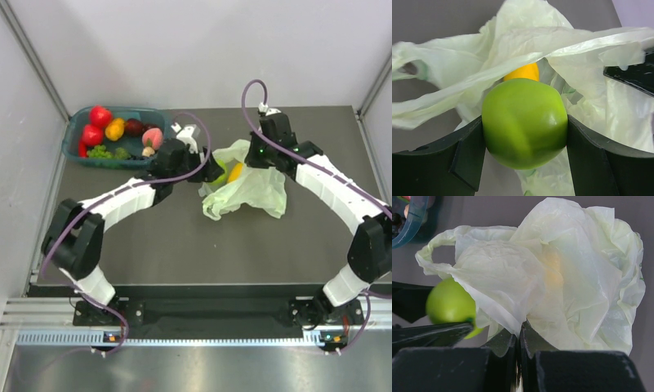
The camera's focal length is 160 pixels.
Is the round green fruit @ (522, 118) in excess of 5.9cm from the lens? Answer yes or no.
Yes
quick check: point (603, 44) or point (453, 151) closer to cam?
Point (453, 151)
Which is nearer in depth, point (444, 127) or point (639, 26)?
Point (444, 127)
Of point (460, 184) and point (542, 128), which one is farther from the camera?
Point (542, 128)
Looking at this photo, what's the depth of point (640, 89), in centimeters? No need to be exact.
About 15cm
